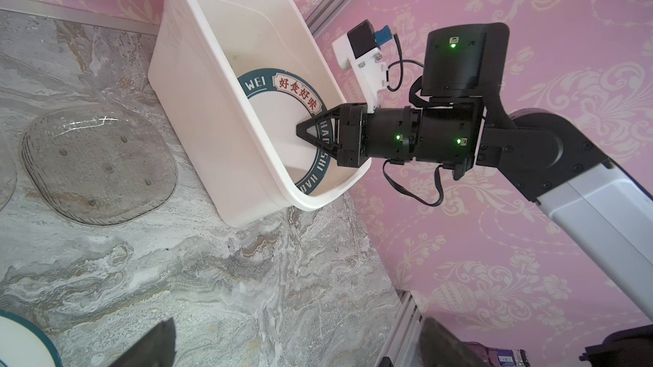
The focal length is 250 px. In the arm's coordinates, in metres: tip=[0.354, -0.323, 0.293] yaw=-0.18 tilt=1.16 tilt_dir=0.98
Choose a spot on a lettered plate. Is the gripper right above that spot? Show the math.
Lettered plate: at (275, 124)
Spot straight below the gripper: (126, 341)
Offset right in the image ≈ 0.083 m
Offset up in the image ≈ 0.249 m
Image right, in the arm's axes = (cos(yaw), sin(yaw)) = (cos(-0.18), sin(-0.18)) = (0.984, -0.179)
Image up, in the arm's axes = (-sin(yaw), cos(yaw)) = (0.179, 0.984)
Move = offset right * image right + offset up * image up = 0.083 * (0.984, -0.179) + 0.249 * (0.179, 0.984) = (0.126, 0.230) m
New position = tip + move = (0.354, -0.323) + (0.126, 0.230) = (0.480, -0.093) m
Distance to move = sqrt(0.126^2 + 0.230^2) = 0.262 m
Lined up (within 0.02 m)? 0.262 >= 0.02, so no
